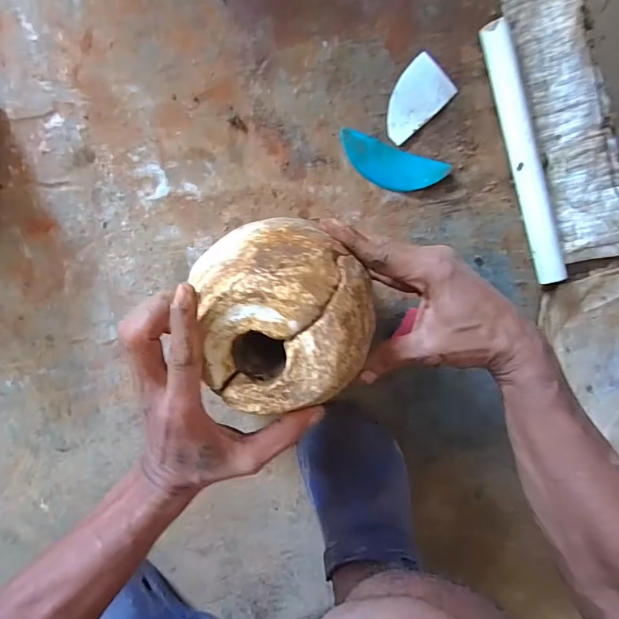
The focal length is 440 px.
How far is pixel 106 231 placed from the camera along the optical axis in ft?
1.564

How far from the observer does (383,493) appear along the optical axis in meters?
0.471

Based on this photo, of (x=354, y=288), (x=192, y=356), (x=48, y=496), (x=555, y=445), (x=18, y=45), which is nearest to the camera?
(x=192, y=356)

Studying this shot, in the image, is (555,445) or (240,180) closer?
(555,445)

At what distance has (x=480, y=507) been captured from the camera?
535mm

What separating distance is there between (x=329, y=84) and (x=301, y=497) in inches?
18.35

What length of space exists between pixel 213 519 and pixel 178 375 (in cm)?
33.5

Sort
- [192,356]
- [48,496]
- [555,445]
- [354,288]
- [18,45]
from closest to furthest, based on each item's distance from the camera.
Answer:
1. [192,356]
2. [354,288]
3. [555,445]
4. [18,45]
5. [48,496]

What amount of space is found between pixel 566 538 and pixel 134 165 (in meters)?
0.519

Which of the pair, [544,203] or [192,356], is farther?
[544,203]

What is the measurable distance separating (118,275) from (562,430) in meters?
0.443

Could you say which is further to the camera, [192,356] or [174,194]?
[174,194]

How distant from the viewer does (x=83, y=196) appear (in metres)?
0.470

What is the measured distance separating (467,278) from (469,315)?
0.091 feet

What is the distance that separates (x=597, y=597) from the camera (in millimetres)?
334

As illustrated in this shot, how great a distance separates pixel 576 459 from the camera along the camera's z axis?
32.8 cm

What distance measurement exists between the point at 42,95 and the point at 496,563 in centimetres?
73.1

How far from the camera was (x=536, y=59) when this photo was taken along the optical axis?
18.81 inches

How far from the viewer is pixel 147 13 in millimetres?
452

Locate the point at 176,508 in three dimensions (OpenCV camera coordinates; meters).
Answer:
(-0.100, 0.147, 0.313)

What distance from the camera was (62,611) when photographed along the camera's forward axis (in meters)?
0.268

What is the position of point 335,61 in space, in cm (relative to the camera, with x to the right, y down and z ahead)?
(2.4, -26.0, 47.4)

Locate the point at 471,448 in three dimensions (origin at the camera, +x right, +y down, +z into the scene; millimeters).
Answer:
(187, 165, 539)
